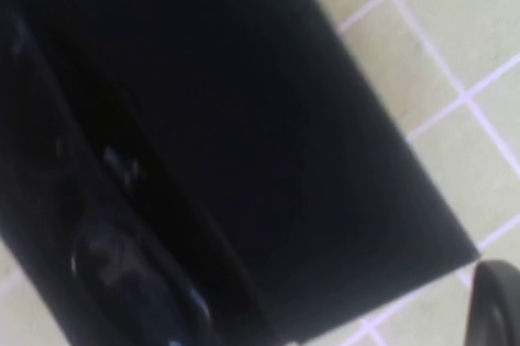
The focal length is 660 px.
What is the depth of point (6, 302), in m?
0.254
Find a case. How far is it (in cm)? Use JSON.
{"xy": [283, 156], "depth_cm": 20.2}
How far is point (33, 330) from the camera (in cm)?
25.4
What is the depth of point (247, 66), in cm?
19.8
